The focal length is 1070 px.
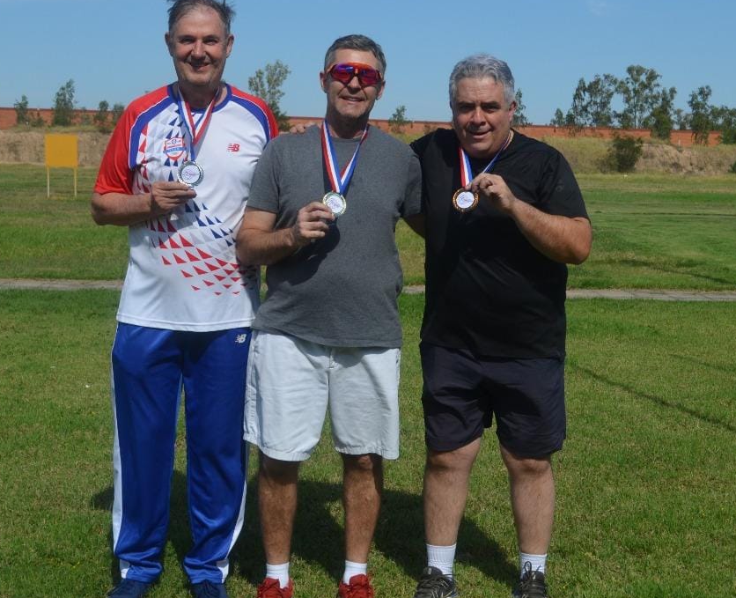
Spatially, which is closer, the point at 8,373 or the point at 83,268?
the point at 8,373

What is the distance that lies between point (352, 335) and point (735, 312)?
30.1 ft

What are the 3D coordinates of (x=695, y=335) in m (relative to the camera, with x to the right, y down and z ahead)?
(3.17, 0.36, 10.41)

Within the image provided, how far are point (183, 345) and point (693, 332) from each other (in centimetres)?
764

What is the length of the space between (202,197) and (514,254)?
1.15 meters

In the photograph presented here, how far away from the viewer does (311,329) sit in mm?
3801

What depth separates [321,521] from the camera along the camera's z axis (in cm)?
518

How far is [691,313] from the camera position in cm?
1183

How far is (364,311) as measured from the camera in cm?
380

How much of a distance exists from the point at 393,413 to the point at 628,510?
1945mm

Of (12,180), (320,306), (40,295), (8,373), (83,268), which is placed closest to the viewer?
(320,306)

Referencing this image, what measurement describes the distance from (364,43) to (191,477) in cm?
179

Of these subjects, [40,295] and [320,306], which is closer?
[320,306]

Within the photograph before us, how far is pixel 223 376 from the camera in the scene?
404cm

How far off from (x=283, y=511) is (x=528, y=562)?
0.98 meters

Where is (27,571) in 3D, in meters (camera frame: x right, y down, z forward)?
(-1.39, 1.11, 4.37)

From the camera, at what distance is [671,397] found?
25.4ft

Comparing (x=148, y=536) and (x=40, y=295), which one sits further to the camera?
(x=40, y=295)

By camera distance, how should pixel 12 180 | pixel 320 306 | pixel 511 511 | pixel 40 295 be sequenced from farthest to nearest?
pixel 12 180
pixel 40 295
pixel 511 511
pixel 320 306

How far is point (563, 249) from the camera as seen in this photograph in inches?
148

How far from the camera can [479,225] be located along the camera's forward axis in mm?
3855

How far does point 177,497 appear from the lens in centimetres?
547

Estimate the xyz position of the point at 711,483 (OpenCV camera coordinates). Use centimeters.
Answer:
(184, 98, 577)
